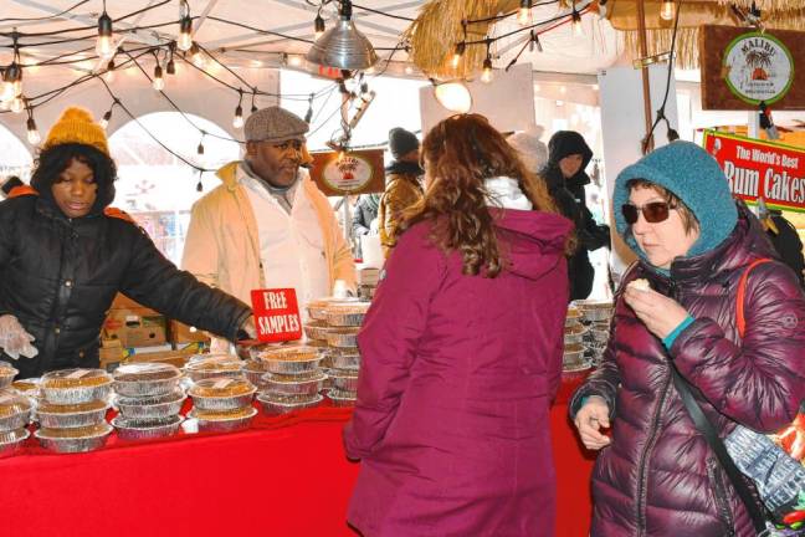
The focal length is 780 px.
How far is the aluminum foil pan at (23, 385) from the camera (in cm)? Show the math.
Opposite edges: (11, 385), (38, 384)
True span ≈ 8.5 cm
Span in the image = sqrt((38 - 11)^2 + (385 - 384)^2) = 27 px
Depth = focal length * true span / span in the image = 780 * 8.5 / 27 = 245.6 cm
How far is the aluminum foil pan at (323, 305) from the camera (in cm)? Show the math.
Opposite edges: (307, 313), (361, 300)
True span ≈ 21.5 cm
Span in the image = sqrt((361 - 307)^2 + (313 - 300)^2) = 56 px
Depth = focal length * true span / span in the image = 780 * 21.5 / 56 = 299.5 cm
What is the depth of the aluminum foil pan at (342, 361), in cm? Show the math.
Opposite edges: (328, 358), (359, 360)
True span ≈ 10.6 cm
Span in the image = sqrt((359 - 328)^2 + (360 - 358)^2) = 31 px
Depth = focal length * true span / span in the image = 780 * 10.6 / 31 = 266.7 cm
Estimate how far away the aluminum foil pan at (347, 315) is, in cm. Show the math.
Opposite edges: (324, 313), (366, 311)
True span ≈ 14.8 cm
Span in the image = sqrt((366 - 324)^2 + (313 - 311)^2) = 42 px
Depth = focal length * true span / span in the image = 780 * 14.8 / 42 = 274.9 cm
